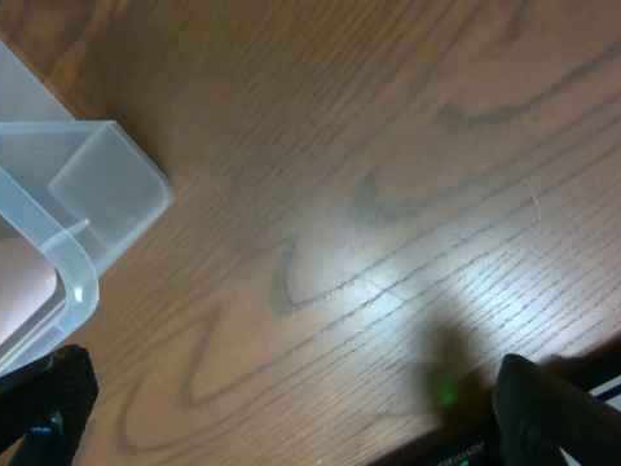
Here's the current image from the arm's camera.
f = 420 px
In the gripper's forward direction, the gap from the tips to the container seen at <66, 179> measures 21.7 centimetres.
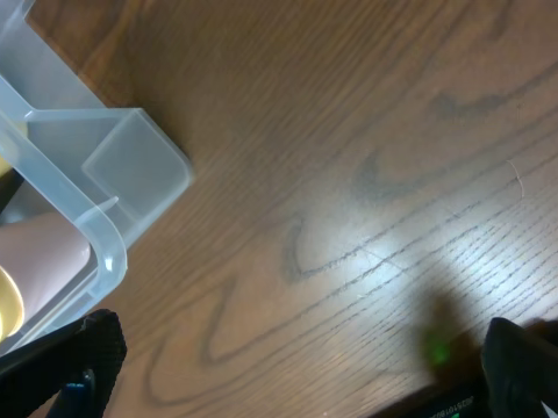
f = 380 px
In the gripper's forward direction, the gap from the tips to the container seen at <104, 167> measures 21.6 centimetres.
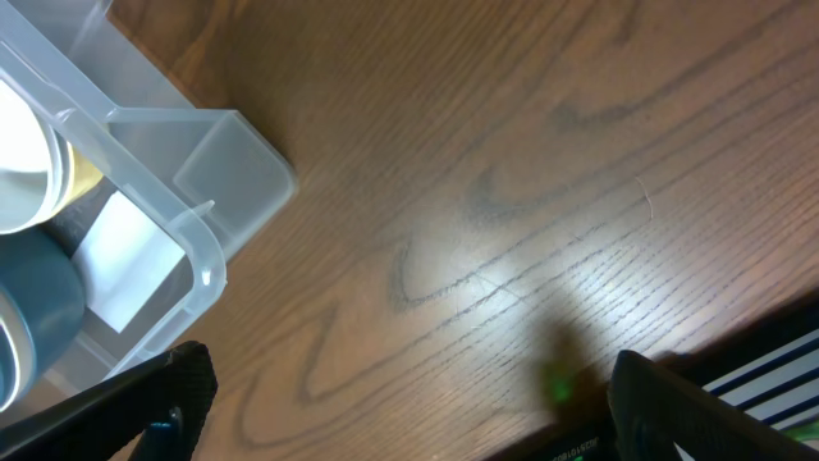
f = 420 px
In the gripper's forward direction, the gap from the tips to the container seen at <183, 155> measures 21.8 centimetres.
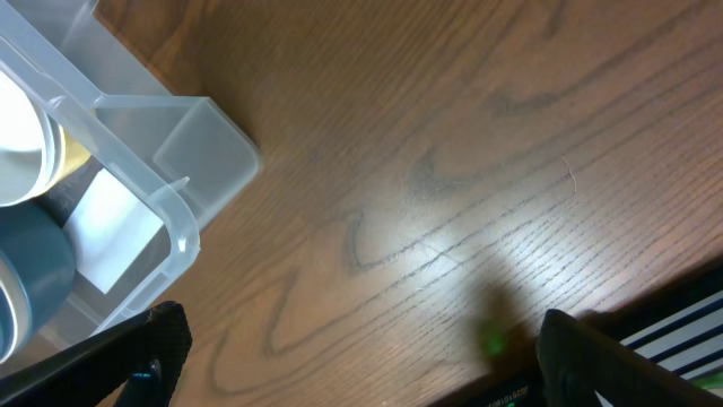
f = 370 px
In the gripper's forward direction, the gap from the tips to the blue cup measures 18.1 centimetres.
